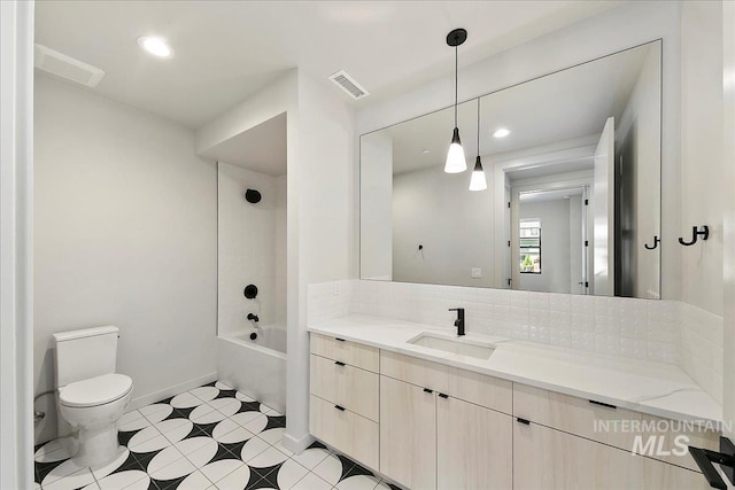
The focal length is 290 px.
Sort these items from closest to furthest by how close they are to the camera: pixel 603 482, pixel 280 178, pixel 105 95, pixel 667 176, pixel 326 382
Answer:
pixel 603 482 → pixel 667 176 → pixel 326 382 → pixel 105 95 → pixel 280 178

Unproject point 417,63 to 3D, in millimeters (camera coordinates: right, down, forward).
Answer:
(338, -1227, 1956)

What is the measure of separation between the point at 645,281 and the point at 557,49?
1.36 m

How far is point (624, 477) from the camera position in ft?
3.47

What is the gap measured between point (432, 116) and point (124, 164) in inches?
102

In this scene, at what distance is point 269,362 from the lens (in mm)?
2529

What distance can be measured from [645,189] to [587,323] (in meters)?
0.74

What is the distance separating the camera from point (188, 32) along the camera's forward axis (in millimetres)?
1682

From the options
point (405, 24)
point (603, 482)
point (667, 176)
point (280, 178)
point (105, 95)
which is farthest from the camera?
point (280, 178)

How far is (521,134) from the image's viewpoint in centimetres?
186

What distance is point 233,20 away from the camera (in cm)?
160

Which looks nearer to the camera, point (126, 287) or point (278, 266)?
point (126, 287)

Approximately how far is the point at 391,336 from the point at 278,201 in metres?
2.56

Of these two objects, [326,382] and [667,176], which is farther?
[326,382]

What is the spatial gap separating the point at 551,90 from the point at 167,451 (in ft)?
11.1

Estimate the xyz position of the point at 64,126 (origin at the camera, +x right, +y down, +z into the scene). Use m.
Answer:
(-2.27, -0.89, 2.17)

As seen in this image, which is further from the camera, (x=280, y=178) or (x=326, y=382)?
(x=280, y=178)

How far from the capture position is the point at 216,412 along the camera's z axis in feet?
8.02

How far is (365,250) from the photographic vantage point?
2.50 meters

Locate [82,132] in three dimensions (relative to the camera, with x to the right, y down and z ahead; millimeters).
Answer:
(-2222, -876, 2252)

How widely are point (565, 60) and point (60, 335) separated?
3.74m

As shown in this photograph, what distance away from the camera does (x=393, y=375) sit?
1.63 meters

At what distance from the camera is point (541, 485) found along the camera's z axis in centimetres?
120
